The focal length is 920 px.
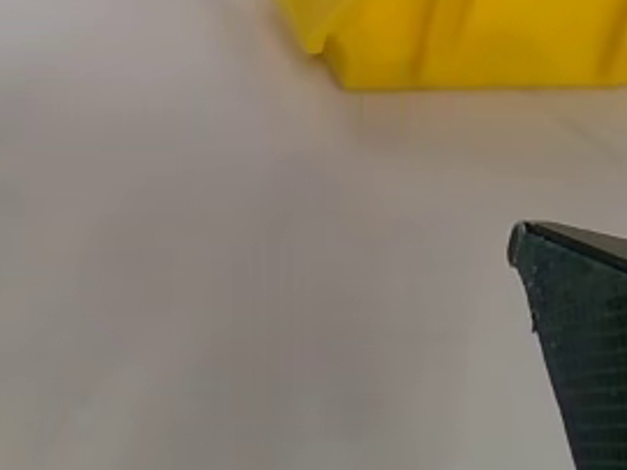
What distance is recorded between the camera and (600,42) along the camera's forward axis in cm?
41.4

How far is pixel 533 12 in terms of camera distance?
0.389 meters

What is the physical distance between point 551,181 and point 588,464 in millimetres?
285

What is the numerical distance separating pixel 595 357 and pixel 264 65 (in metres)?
0.329

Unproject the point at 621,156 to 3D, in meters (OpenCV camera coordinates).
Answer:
(0.121, -0.032, 0.392)

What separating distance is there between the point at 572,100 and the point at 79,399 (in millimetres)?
274

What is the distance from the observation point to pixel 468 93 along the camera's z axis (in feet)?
1.350

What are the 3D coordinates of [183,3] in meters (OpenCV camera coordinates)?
(-0.064, -0.114, 0.447)

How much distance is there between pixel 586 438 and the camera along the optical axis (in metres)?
0.093

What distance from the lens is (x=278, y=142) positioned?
0.356m

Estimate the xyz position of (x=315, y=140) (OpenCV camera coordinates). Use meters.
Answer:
(0.000, -0.037, 0.362)

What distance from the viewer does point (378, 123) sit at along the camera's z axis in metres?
0.379

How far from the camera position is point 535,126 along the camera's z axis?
0.399 meters

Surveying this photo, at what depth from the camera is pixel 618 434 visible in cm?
8.7

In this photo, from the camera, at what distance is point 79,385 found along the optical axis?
0.236 metres
